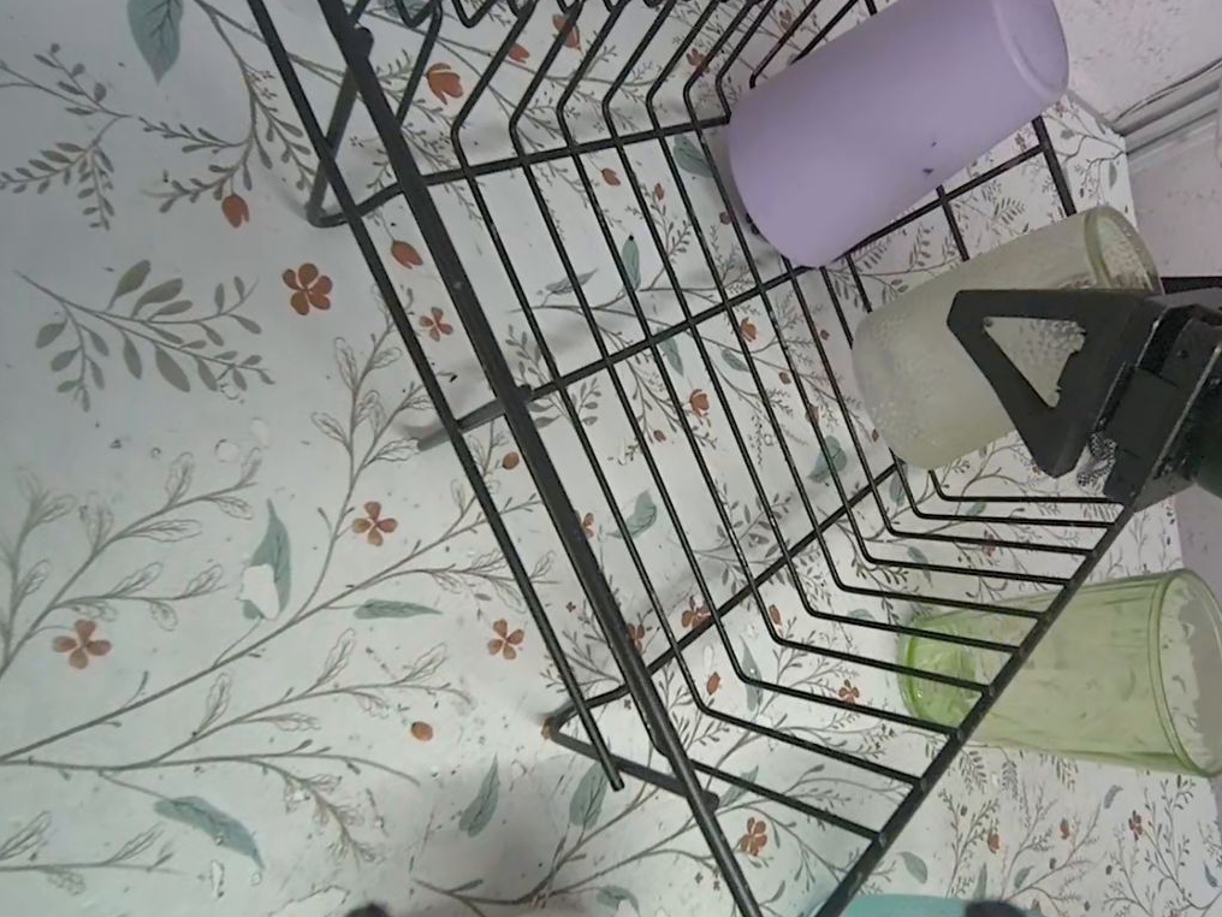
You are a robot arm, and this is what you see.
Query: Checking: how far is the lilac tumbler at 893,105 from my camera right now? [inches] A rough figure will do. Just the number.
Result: 13
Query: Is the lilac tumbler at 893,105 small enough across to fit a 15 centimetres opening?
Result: yes
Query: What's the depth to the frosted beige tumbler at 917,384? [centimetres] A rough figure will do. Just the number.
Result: 37
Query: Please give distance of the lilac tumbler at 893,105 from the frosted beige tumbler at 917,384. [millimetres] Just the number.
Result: 112
